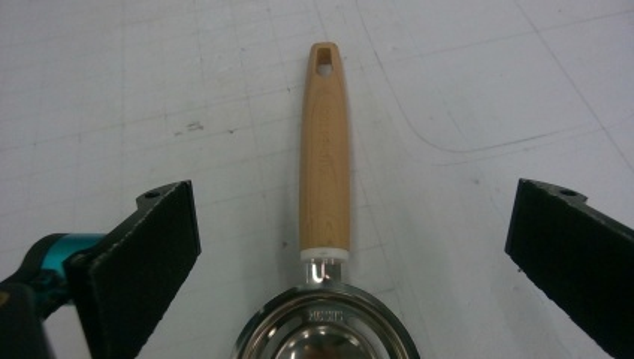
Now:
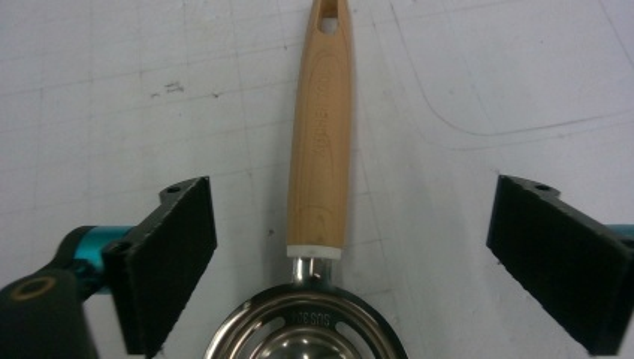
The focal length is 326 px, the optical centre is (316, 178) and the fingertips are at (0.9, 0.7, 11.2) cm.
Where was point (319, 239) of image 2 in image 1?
[329, 242]
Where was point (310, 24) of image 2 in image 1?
[309, 70]
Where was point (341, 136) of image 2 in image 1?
[341, 157]
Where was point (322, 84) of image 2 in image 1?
[322, 116]
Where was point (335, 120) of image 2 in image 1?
[336, 144]
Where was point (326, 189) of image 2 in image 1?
[332, 200]
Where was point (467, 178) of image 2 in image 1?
[451, 189]
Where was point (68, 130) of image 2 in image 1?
[102, 167]
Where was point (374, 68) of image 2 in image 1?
[365, 102]
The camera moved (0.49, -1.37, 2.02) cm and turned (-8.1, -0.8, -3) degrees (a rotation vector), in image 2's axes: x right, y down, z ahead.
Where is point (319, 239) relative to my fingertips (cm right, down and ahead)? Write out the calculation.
Same point in image 1: (329, 242)
Lens distortion: small
Without the rotation = (329, 242) rotated by (8.1, 0.8, 3) degrees = (331, 196)
Shift in y = 196 - 239 = -43 px
Pixels from centre = 196 - 178 = 18 px
Depth = (focal length * move down - pixels from centre * move ahead) / shift = (326 * (-1.37) - 18 * 2.02) / (-43) = (-446.62 - 36.36) / (-43) = -482.98 / (-43) = 11.2 cm
Right of the camera = (x - centre x) * depth / focal length = (319 - 316) * 11.2 / 326 = 0.1 cm
Down from the camera = (y - centre y) * depth / focal length = (239 - 178) * 11.2 / 326 = 2.1 cm
Offset = (right, down, depth) - fingertips = (0.1, 2.1, 11.2) - (0.9, 0.7, 11.2) = (-0.8, 1.4, 0.0) cm
Between the fingers? maybe
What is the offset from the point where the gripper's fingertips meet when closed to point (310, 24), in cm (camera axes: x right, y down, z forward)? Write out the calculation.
Same point in image 1: (309, 70)
Lens distortion: small
Without the rotation = (309, 70) rotated by (8.1, 0.8, 3) degrees = (321, 16)
Shift in x = 321 - 310 = 11 px
Pixels from centre = 321 - 316 = 5 px
Depth = (focal length * move right - pixels from centre * move ahead) / shift = (326 * 0.49 - 5 * 2.02) / 11 = (159.74 - 10.1) / 11 = 149.64 / 11 = 13.6 cm
Right of the camera = (x - centre x) * depth / focal length = (310 - 316) * 13.6 / 326 = -0.3 cm
Down from the camera = (y - centre y) * depth / focal length = (24 - 178) * 13.6 / 326 = -6.4 cm
Offset = (right, down, depth) - fingertips = (-0.3, -6.4, 13.6) - (0.9, 0.7, 11.2) = (-1.2, -7.1, 2.4) cm
Between the fingers? no
